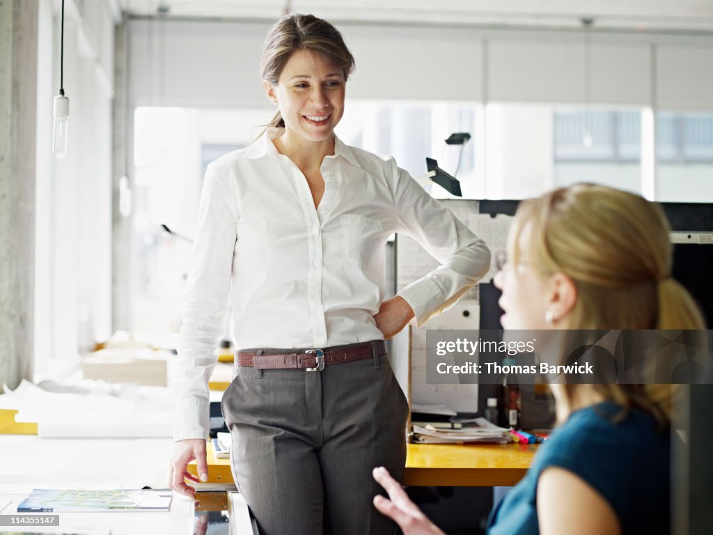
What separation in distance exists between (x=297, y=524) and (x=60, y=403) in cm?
135

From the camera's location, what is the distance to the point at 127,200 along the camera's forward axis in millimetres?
4824

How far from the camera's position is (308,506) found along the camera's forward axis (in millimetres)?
1331

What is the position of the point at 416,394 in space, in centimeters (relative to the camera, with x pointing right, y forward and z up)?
(17, 227, -37)

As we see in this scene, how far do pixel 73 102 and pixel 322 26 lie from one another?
3699 mm

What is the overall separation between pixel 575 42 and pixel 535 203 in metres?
6.07

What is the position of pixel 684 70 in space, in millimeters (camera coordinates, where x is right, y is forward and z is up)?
(2718, 6426, 1634)

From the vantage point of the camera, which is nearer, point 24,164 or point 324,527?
point 324,527

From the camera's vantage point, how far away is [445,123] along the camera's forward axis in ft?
21.6

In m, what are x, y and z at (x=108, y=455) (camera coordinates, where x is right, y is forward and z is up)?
(-0.67, 2.09, -0.51)

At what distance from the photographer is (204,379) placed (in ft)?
4.69

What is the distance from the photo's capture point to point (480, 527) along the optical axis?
282 cm

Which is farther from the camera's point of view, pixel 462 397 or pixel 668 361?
pixel 462 397

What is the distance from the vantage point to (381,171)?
5.19ft

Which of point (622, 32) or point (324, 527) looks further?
point (622, 32)

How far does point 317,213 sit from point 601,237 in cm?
81

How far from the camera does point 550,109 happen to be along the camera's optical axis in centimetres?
648

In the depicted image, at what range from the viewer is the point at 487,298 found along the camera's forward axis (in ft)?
7.65

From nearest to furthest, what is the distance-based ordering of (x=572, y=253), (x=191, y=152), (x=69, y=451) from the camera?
(x=572, y=253), (x=69, y=451), (x=191, y=152)

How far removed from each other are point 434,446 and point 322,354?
833mm

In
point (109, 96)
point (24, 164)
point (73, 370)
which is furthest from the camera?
point (109, 96)

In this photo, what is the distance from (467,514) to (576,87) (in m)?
4.41

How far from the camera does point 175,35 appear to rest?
5938 mm
